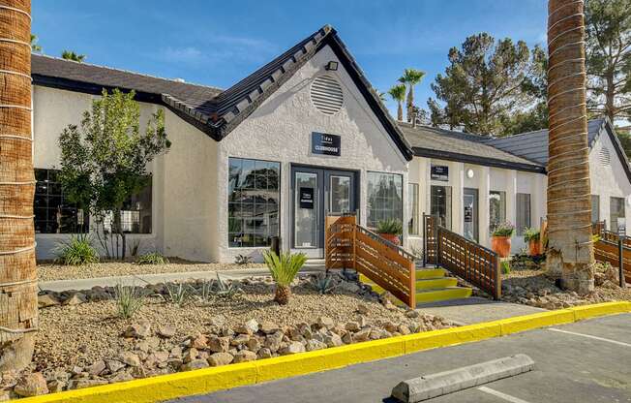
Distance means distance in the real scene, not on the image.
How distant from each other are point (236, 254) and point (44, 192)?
525 centimetres

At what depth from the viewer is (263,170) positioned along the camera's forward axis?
1193 centimetres

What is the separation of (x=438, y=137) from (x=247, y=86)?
11.3 metres

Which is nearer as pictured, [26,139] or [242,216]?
[26,139]

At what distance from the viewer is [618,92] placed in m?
31.5

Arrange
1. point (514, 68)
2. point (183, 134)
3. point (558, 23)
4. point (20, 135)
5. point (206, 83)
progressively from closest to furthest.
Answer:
point (20, 135), point (558, 23), point (183, 134), point (206, 83), point (514, 68)

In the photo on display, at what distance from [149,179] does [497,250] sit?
11.7 meters

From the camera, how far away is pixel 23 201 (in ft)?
15.2

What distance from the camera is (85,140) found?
10.7 metres

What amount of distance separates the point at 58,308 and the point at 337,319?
12.3 feet

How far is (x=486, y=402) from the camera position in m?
4.37

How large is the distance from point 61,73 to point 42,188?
321 centimetres

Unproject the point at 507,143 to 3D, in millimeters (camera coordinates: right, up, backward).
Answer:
(10313, 3091, -24422)

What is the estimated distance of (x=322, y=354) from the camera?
535cm

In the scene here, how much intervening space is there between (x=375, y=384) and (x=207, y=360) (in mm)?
1814

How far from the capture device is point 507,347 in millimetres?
6426

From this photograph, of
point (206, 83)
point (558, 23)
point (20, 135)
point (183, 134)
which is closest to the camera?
point (20, 135)

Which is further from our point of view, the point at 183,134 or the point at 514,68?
the point at 514,68

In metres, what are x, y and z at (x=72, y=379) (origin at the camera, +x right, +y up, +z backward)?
(-2.31, -1.68, -4.31)

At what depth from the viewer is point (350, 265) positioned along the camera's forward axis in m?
9.15

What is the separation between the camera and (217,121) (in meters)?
11.1

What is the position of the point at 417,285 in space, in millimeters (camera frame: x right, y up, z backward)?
(2150, -1763, -9578)

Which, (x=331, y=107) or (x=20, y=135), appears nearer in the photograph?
(x=20, y=135)
